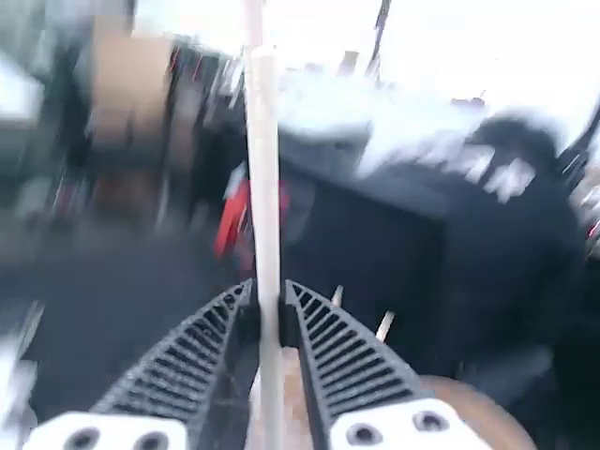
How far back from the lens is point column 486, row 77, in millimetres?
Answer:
2103 mm
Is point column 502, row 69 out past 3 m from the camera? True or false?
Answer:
false
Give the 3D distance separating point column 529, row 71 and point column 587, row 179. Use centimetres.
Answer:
64.9 cm
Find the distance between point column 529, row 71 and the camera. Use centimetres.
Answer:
195.4 cm
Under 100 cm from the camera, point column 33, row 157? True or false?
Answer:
false
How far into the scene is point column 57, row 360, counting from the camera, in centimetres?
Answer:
42.4 cm
